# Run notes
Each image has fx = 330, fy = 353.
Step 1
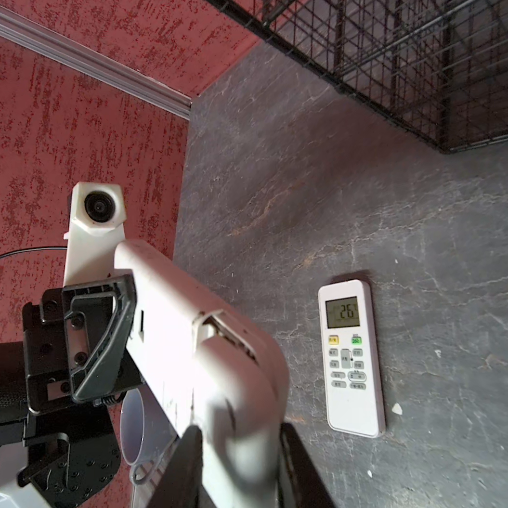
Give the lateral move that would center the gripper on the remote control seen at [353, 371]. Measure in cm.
right: 11.4
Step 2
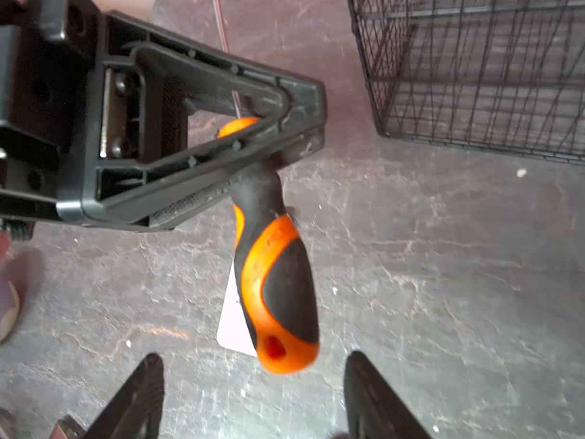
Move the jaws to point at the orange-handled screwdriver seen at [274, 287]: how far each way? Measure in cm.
right: 0.9 and up: 1.7
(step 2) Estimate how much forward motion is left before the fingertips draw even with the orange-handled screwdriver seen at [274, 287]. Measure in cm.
1.4
